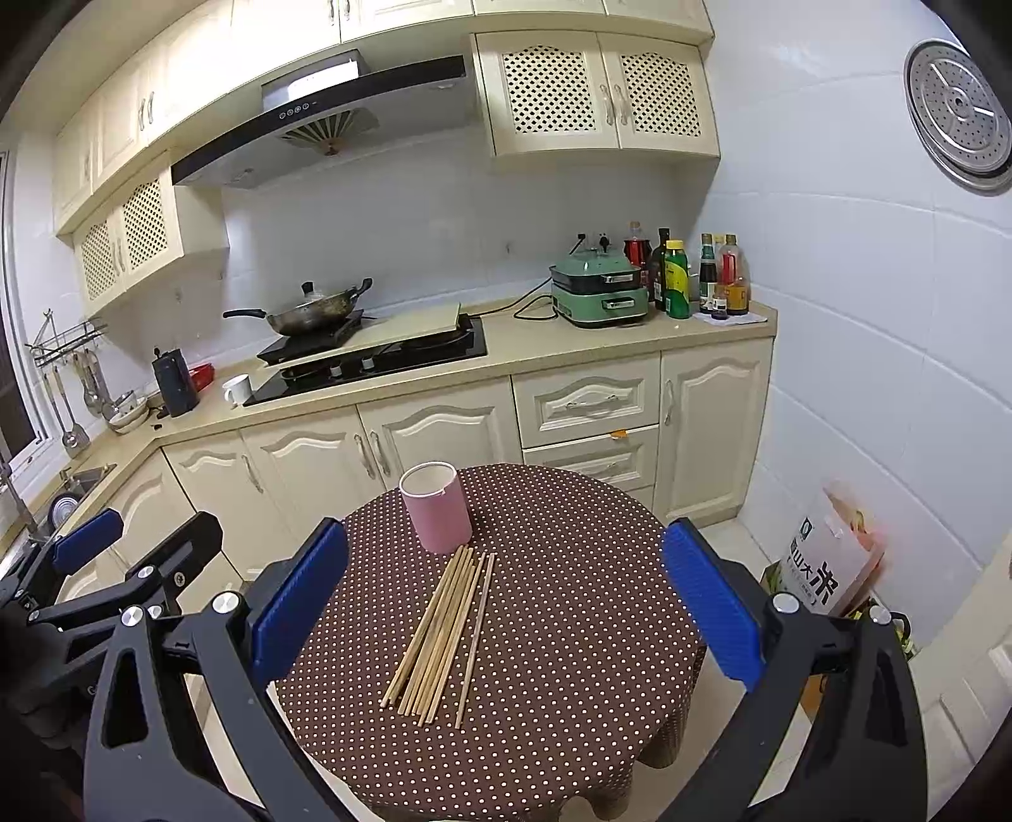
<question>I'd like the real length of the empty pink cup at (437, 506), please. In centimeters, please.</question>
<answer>Around 13.3 cm</answer>
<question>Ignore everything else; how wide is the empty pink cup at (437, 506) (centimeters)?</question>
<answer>Around 8.0 cm</answer>
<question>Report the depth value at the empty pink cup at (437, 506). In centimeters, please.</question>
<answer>Around 49.2 cm</answer>
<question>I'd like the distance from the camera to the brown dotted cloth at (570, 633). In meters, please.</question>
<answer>Around 0.382 m</answer>
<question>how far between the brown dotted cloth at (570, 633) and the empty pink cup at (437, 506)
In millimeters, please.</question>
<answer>Around 231 mm</answer>
